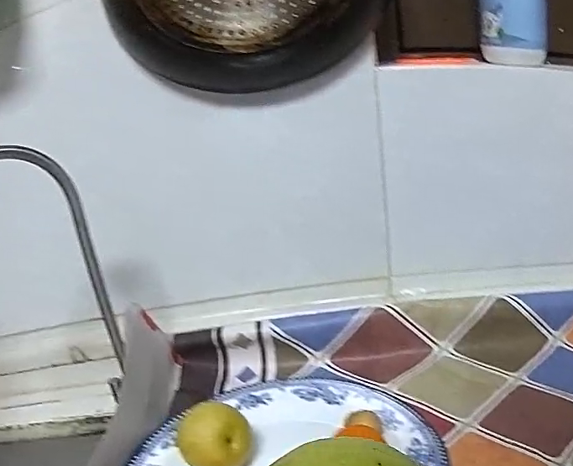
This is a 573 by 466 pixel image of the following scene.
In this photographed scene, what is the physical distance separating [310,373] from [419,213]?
16.5cm

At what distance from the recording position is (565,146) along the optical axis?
40.8cm

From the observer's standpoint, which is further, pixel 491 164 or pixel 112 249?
pixel 112 249

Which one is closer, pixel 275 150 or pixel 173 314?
pixel 275 150

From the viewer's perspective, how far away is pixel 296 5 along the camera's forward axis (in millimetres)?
349

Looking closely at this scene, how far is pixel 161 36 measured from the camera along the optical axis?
1.187 ft

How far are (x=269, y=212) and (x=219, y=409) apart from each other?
18.0cm

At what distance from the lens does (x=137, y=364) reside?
1.217 ft

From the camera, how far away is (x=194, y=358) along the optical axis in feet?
1.450

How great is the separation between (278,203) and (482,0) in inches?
10.09

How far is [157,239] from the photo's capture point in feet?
1.460

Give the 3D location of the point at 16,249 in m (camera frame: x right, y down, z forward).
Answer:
(-0.258, 0.000, 0.450)

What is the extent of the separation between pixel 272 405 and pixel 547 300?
25.9 cm

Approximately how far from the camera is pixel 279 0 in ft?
1.138

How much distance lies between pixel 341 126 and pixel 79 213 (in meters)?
0.211

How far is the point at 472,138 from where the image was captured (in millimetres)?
412

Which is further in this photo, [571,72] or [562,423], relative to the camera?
[571,72]

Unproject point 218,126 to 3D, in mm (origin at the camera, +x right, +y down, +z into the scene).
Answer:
(-56, -89, 417)

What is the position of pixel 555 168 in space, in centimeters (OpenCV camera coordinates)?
(23.2, -7.0, 41.4)

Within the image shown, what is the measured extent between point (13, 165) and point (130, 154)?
0.380 ft

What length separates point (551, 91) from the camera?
39.5 cm
